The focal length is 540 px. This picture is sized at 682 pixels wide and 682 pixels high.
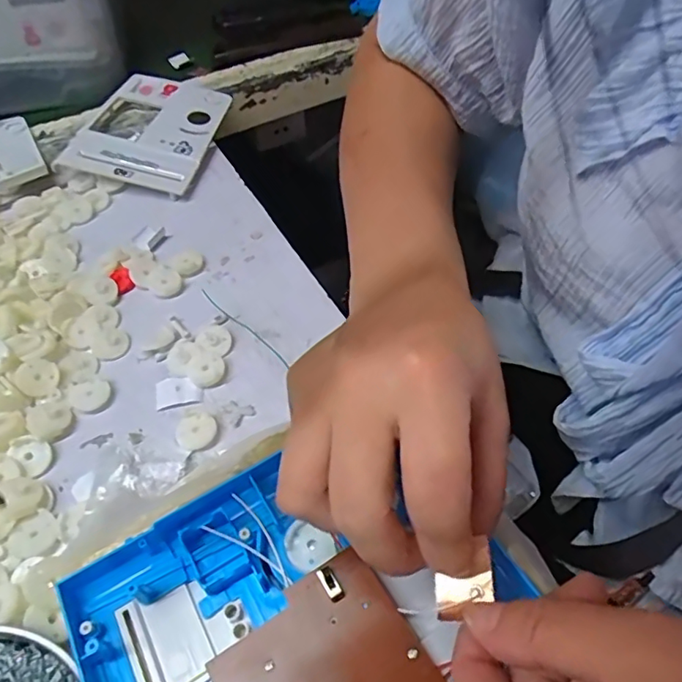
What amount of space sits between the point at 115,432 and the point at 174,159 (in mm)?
259

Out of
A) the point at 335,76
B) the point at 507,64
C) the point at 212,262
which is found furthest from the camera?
the point at 335,76

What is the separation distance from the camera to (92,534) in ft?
0.86

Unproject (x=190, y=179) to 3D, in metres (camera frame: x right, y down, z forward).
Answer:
(-0.129, -0.137, 0.461)

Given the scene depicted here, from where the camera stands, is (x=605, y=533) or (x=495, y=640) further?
(x=605, y=533)

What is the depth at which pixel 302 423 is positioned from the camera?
19.8 centimetres

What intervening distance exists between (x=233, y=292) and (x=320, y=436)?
218mm

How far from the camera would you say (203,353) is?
0.34 m

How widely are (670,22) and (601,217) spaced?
69mm

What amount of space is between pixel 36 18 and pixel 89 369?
15.38 inches

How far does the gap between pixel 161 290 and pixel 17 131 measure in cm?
26.8

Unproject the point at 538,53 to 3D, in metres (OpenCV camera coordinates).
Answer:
(0.086, -0.126, 0.239)

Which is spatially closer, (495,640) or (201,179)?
(495,640)

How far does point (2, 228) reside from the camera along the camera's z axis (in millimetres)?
433

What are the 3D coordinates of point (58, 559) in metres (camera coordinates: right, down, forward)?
(-0.136, 0.105, 0.258)

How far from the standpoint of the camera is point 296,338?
1.161ft

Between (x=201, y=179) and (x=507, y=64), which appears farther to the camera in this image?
(x=201, y=179)

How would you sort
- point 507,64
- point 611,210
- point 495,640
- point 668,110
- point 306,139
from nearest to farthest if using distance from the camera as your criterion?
point 495,640, point 668,110, point 611,210, point 507,64, point 306,139

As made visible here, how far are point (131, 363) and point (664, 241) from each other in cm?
29.9

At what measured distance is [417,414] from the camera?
0.17 meters

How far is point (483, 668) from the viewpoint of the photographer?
0.18 meters

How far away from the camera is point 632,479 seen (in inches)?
8.75

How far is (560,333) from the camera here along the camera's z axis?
0.901 feet
